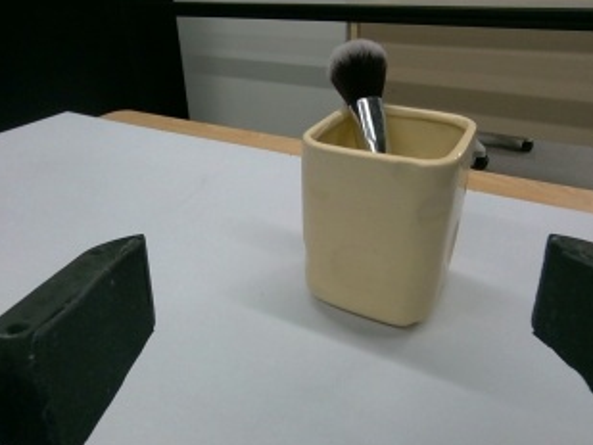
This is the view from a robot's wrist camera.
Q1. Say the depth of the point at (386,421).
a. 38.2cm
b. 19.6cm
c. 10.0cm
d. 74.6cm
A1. b. 19.6cm

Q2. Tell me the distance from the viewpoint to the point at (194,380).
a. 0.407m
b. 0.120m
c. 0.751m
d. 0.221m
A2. d. 0.221m

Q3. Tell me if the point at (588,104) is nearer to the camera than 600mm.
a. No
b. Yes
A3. a. No

